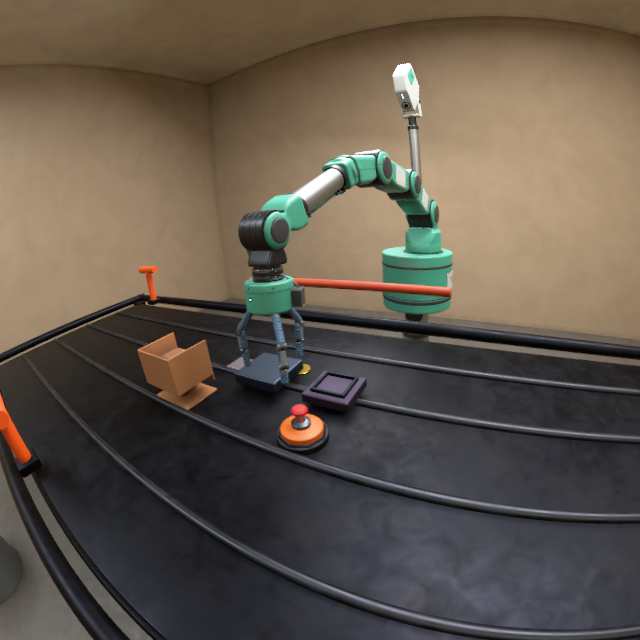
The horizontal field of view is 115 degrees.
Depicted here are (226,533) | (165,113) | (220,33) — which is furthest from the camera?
(165,113)

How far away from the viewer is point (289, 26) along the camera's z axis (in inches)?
99.26

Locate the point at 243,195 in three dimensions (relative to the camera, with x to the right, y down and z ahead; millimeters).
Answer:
(-1114, -1813, 4304)

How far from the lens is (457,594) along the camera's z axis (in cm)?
30.3

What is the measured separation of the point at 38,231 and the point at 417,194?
3.54 metres

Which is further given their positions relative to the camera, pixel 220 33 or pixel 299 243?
pixel 299 243

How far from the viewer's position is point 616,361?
2.11 m

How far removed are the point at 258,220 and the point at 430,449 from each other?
0.57 m

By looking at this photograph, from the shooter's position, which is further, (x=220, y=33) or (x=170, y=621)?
(x=220, y=33)

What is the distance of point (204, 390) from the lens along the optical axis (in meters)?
0.89

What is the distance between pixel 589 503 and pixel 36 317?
405.4cm

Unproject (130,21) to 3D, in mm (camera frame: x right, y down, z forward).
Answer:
(-1854, -2920, 1713)

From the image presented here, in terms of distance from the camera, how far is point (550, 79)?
2.00 meters

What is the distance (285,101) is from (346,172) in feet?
12.27

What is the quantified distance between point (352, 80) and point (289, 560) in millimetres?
4163

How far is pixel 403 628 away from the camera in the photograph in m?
0.27

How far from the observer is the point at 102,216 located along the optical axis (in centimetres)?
298.2

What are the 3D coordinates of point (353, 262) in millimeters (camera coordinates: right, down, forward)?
(415, -712, 3883)

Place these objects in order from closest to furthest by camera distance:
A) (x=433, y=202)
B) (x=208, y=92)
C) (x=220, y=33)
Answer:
(x=433, y=202), (x=220, y=33), (x=208, y=92)

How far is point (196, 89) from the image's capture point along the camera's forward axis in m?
3.72

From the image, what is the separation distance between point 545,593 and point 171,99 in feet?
17.43

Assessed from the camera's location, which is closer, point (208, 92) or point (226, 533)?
point (226, 533)

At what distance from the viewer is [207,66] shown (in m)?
3.23
